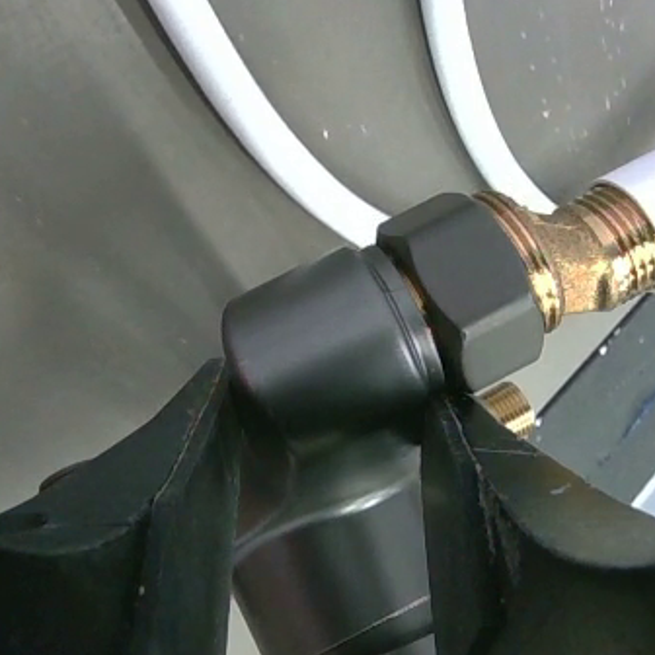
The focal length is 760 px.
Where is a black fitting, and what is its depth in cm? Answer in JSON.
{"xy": [328, 347], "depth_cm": 11.2}
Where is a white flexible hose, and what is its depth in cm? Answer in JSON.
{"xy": [193, 8], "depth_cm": 20.2}
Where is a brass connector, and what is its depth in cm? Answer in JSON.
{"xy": [593, 256], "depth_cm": 12.3}
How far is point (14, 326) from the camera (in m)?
0.212
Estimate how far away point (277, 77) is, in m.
0.239
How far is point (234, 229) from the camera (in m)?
0.245
